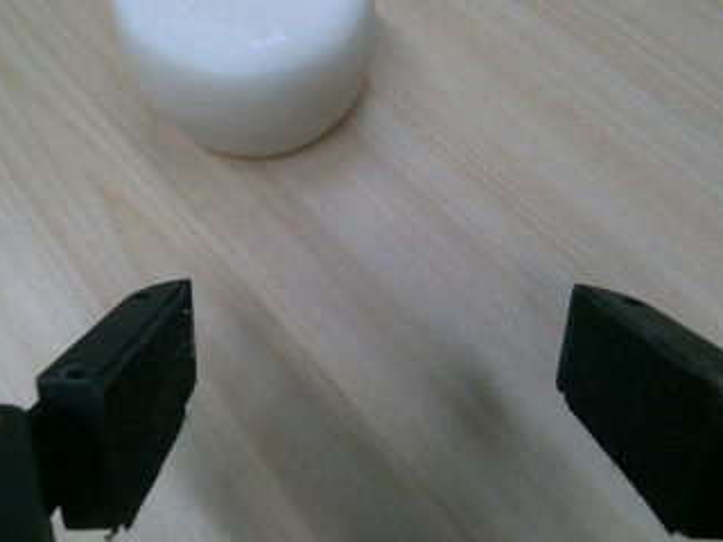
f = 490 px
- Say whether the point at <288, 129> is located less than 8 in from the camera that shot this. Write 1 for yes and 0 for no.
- 1
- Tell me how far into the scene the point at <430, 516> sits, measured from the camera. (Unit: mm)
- 118 mm
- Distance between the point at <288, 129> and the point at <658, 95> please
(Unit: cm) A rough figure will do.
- 11 cm
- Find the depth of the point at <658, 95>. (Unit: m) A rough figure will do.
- 0.15 m
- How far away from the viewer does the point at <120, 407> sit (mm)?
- 63 mm
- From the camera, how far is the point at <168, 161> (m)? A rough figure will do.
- 0.14 m
